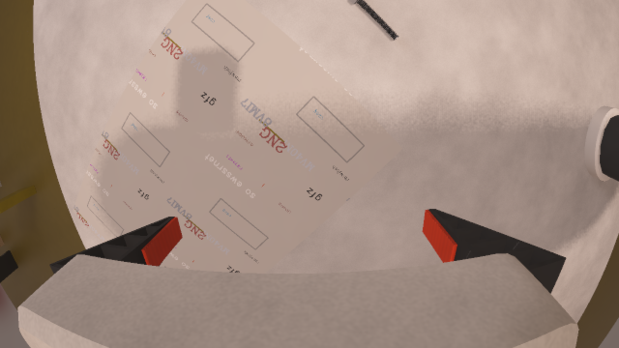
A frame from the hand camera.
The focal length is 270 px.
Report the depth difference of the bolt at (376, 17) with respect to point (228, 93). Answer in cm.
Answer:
-2.6 cm
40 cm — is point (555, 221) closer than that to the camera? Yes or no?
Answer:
yes
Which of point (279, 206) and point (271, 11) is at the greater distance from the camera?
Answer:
point (279, 206)
